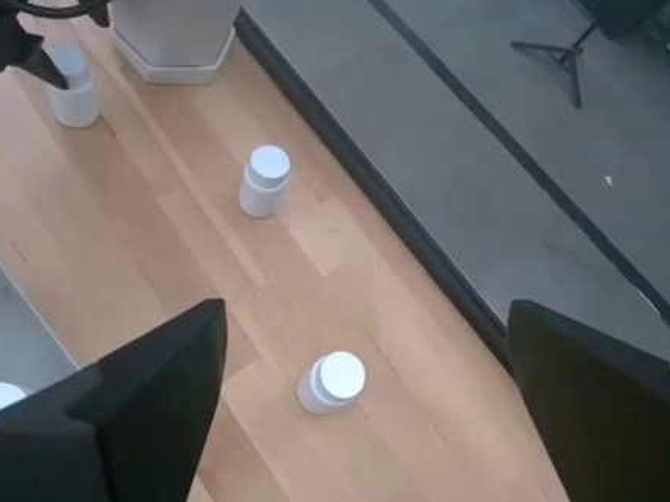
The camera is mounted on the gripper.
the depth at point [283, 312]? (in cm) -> 46.5 centimetres
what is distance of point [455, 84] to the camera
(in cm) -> 203.9 centimetres
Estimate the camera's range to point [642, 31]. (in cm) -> 263.2 centimetres
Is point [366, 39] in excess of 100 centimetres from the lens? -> Yes
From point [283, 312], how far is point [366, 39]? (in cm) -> 179.7 centimetres
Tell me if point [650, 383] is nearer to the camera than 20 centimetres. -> Yes
